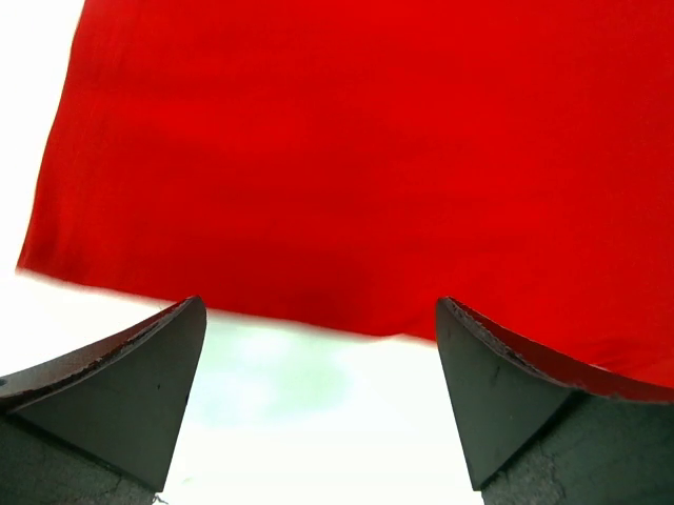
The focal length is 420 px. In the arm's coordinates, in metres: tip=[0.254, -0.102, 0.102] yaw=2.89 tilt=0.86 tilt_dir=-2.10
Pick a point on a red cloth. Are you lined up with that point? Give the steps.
Red cloth: at (329, 163)
Where the gripper would land, going straight down: (283, 279)
Gap right in the image ≈ 0.024 m
Gap up in the image ≈ 0.063 m
Image right, in the arm's axes = (cos(yaw), sin(yaw)) = (cos(2.89), sin(2.89)) = (-0.969, 0.249)
Image up, in the arm's axes = (-sin(yaw), cos(yaw)) = (-0.249, -0.969)
Move = gap right × image right + gap up × image up = 0.024 × (-0.969, 0.249) + 0.063 × (-0.249, -0.969) = (-0.039, -0.055) m
Goal = tip + move = (0.254, -0.102) + (-0.039, -0.055) = (0.215, -0.157) m
Length of the move = √((-0.039)² + (-0.055)²) = 0.067 m
Lined up (within 0.02 m)? 0.067 ≥ 0.02, so no
